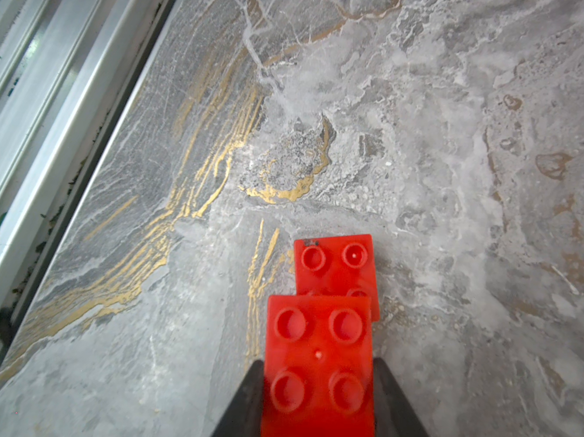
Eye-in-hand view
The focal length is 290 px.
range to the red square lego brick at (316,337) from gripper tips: 2 centimeters
